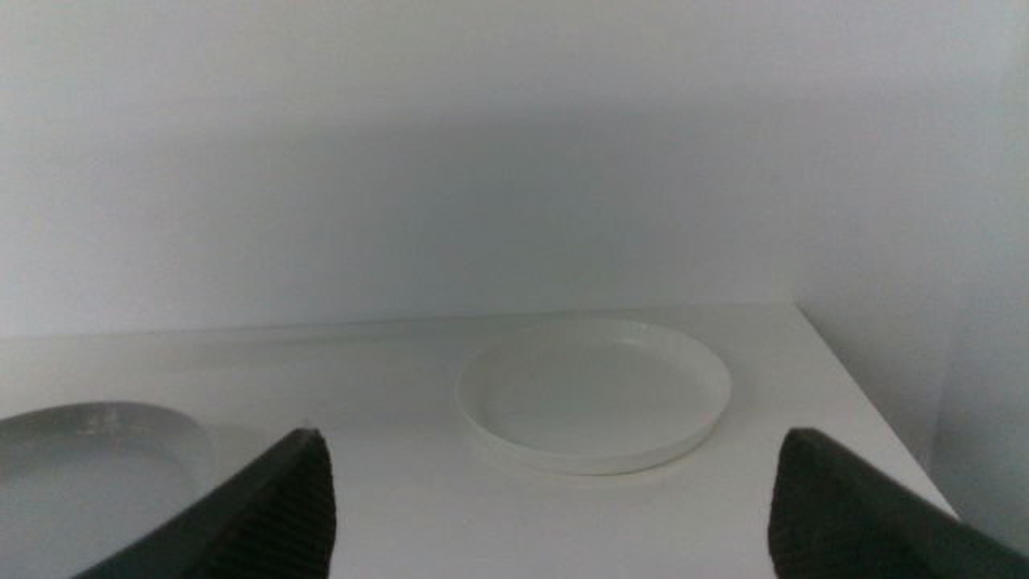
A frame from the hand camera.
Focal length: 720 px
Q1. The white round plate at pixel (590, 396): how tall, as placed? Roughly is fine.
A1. 2 cm

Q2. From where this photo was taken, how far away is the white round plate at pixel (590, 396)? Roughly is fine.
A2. 51 cm

